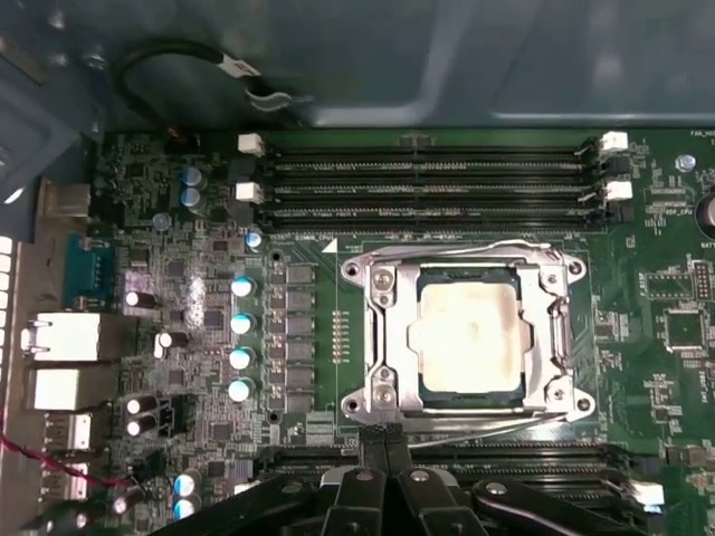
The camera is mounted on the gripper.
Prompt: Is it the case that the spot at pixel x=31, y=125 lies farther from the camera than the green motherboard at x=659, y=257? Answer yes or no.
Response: no

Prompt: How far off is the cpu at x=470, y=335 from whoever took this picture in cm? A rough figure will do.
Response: I'd say 18 centimeters.

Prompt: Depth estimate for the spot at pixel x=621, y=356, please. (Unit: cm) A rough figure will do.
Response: Approximately 18 centimeters.

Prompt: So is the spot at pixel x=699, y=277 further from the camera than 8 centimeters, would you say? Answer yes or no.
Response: yes

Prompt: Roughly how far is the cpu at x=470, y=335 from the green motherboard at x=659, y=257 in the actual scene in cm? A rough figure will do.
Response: Estimated: 9 centimeters.

